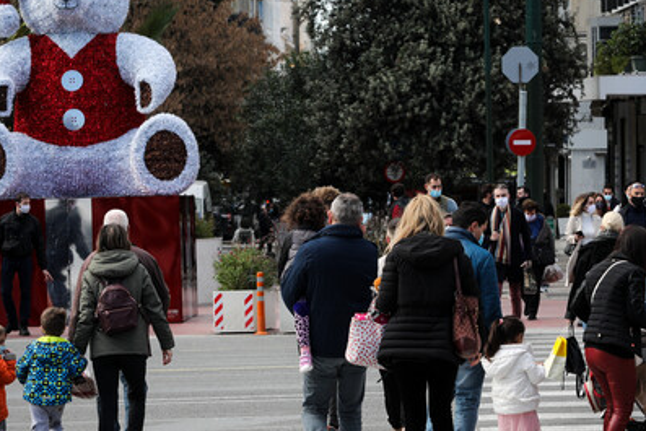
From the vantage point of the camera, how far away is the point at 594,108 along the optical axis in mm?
53116

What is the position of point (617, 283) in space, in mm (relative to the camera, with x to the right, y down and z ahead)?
(1701, 395, 10038)

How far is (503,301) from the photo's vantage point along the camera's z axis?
1025 inches

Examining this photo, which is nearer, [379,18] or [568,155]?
[379,18]

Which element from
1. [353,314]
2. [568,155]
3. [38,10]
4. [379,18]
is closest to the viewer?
[353,314]

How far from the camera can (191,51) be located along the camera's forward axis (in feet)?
179

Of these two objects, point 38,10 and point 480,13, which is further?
point 480,13

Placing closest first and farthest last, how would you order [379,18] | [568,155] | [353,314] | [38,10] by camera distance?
[353,314] → [38,10] → [379,18] → [568,155]

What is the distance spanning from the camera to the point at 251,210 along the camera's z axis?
60675 millimetres

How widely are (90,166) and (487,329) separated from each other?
13.9m

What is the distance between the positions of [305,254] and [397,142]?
111 ft

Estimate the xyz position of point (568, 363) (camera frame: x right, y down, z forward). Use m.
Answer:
(1.53, 0.92, 10.79)

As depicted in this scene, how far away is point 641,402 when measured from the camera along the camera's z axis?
32.7ft

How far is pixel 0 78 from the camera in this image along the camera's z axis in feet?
76.0

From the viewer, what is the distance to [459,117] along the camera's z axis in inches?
1699

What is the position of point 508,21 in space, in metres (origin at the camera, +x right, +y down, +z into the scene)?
(4.65, -4.86, 43.47)

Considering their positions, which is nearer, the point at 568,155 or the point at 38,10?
the point at 38,10

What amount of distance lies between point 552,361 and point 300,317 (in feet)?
5.54

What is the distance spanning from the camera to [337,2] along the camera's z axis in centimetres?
4335

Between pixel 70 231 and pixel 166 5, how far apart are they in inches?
385

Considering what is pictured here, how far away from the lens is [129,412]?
1113 centimetres

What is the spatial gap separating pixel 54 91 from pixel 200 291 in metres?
6.69

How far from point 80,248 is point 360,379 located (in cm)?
1405
